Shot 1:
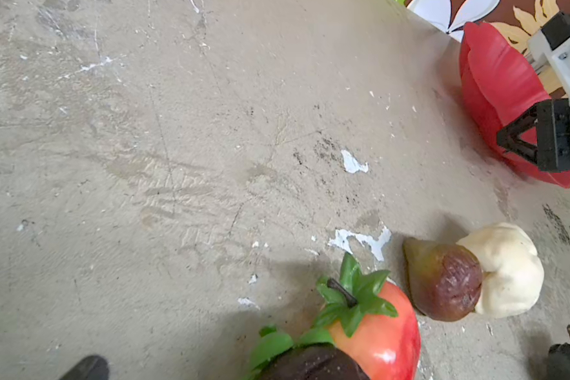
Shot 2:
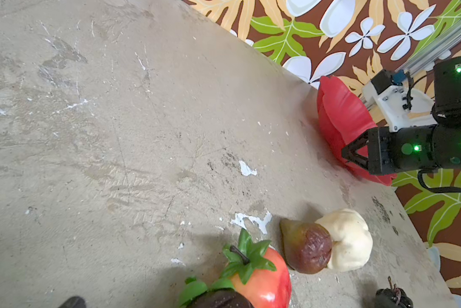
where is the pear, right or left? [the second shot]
right
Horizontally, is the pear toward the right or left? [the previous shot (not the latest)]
right
